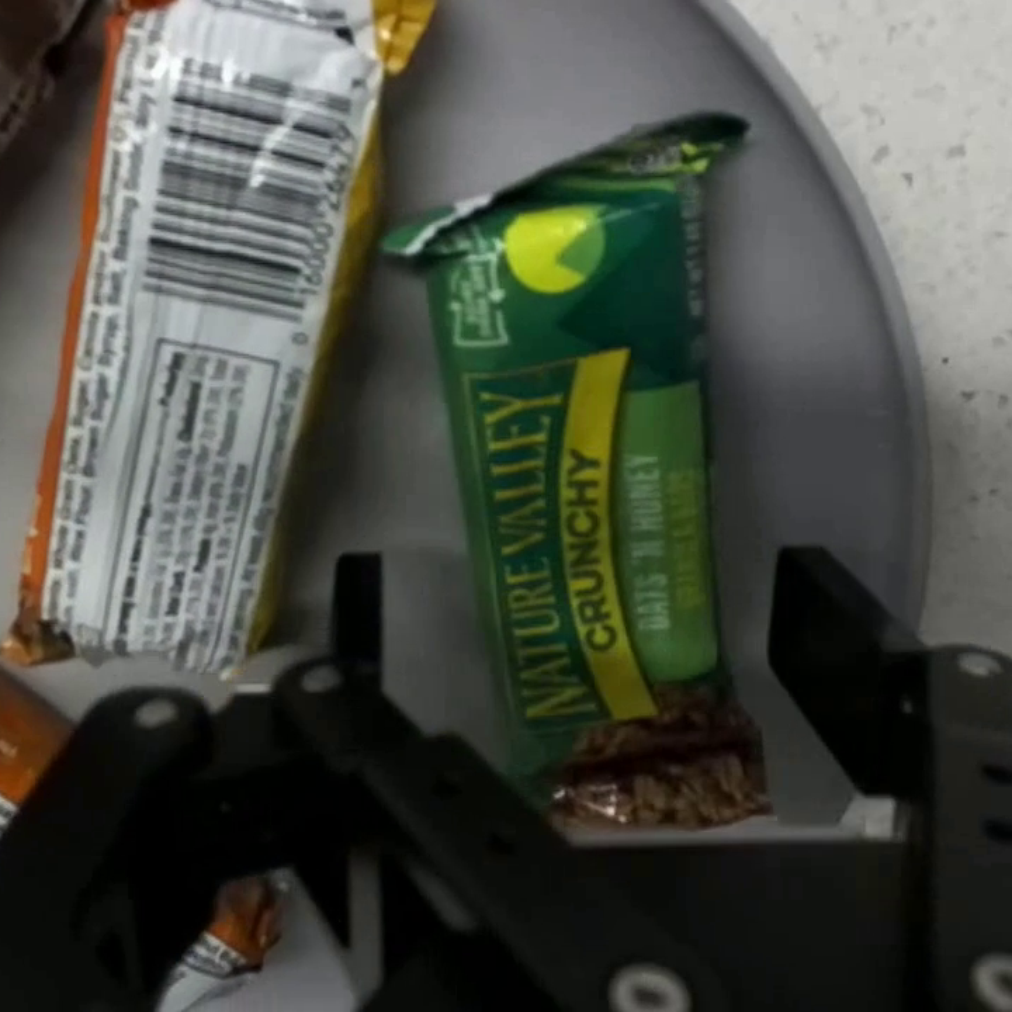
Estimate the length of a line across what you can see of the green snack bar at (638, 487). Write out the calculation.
Physical span ≈ 8.8 cm
Edges: (560, 165), (686, 686)
Apparent span = √((686 − 560)² + (686 − 165)²) = 536 px
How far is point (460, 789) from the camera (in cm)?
9.3
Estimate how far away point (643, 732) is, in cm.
18.4
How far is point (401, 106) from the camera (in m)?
0.160
